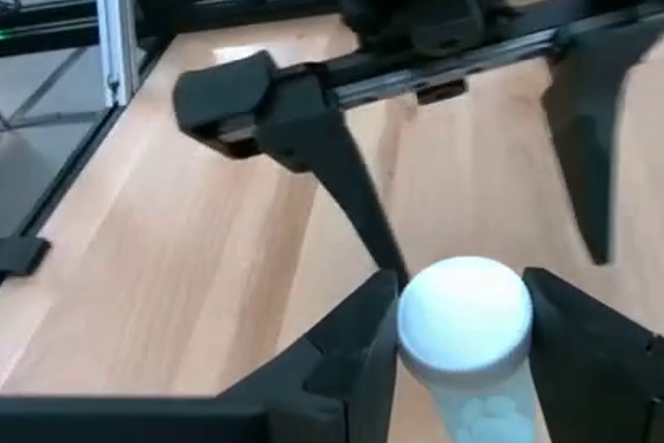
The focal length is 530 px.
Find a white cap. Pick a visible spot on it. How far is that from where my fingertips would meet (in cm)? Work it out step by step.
Where the fingertips would meet: at (457, 289), depth ≈ 10.9 cm
White cap: at (463, 309), depth ≈ 9.9 cm
Forward = object depth - fingertip depth = 9.9 - 10.9 = -1.0 cm
Right of the fingertips ≈ 0.0 cm
Down from the fingertips ≈ 0.2 cm
Straight-line distance = sqrt(forward^2 + right^2 + down^2) = sqrt((-1.0)^2 + 0.0^2 + 0.2^2) = 1.0 cm
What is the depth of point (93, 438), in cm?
3.5
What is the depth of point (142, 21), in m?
0.469
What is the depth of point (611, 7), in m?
0.181
